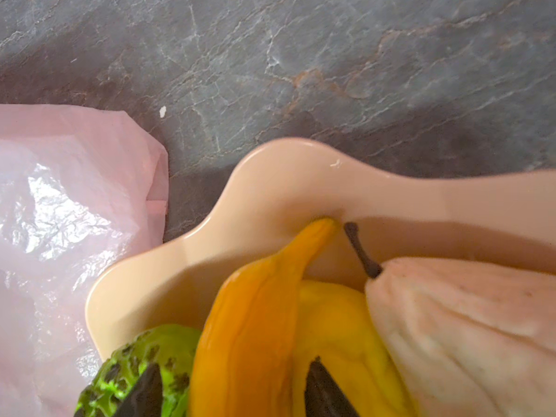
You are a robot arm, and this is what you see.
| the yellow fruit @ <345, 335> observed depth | 11.1 centimetres. |
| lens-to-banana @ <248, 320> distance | 9.2 centimetres. |
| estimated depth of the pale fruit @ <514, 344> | 8.5 centimetres. |
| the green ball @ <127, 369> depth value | 10.5 centimetres. |
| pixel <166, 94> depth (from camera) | 20.7 centimetres. |
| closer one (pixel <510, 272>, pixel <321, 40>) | Pixel <510, 272>. |
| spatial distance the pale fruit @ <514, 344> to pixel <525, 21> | 15.2 centimetres. |
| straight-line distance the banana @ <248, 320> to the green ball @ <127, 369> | 5.2 centimetres. |
